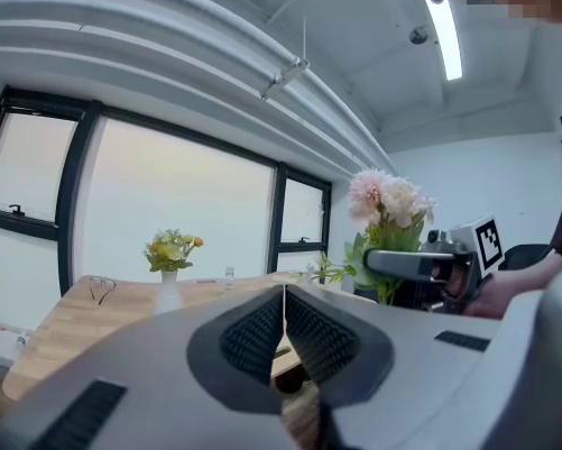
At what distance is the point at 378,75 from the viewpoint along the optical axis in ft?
5.28

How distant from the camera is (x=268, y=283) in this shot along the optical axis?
1.10 m

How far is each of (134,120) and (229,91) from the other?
2.300ft

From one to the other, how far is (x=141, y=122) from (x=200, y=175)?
58.5cm

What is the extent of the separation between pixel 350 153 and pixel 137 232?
2115mm

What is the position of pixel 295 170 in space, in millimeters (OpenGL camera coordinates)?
(161, 600, -1776)

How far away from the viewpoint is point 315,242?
6.872ft

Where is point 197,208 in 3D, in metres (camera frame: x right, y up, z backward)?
(-0.646, 0.120, -1.233)

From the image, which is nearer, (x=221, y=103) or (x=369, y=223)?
(x=369, y=223)

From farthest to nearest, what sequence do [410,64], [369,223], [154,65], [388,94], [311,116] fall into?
[388,94] > [410,64] > [311,116] > [154,65] > [369,223]

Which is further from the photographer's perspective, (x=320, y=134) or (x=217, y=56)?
(x=320, y=134)

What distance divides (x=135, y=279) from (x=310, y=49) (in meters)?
2.86

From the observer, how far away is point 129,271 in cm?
93.0

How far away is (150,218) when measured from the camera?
1012mm

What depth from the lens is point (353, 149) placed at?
1.61m

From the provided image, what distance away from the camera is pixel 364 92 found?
6.501 ft

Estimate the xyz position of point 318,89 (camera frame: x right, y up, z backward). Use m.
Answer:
(0.236, 0.843, -0.844)

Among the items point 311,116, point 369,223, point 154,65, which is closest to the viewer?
point 369,223

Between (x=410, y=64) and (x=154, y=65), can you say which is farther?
(x=410, y=64)

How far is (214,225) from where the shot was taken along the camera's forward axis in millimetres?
1333

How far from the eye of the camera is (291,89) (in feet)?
2.94

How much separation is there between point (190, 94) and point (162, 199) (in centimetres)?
73.6

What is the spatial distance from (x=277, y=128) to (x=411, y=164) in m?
2.34
